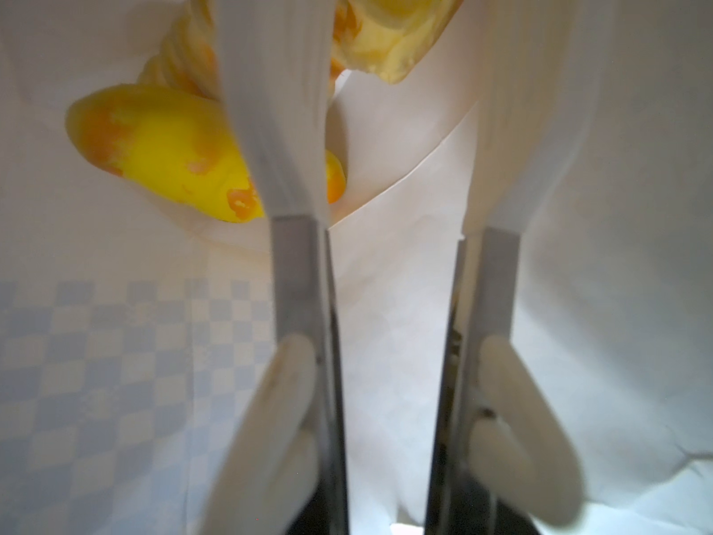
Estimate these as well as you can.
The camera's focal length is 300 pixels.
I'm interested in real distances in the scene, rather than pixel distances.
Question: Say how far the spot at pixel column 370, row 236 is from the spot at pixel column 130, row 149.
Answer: I'd say 0.142 m.

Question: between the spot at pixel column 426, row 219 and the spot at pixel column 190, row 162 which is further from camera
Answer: I think the spot at pixel column 426, row 219.

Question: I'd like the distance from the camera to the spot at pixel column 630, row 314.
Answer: 0.132 m.

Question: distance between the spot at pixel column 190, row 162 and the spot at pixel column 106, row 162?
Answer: I get 0.035 m.

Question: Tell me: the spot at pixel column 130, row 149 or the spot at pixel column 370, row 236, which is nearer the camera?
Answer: Going with the spot at pixel column 130, row 149.

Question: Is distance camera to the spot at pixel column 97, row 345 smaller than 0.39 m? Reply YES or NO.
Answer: YES

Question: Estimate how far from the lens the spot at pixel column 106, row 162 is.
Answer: About 0.146 m from the camera.

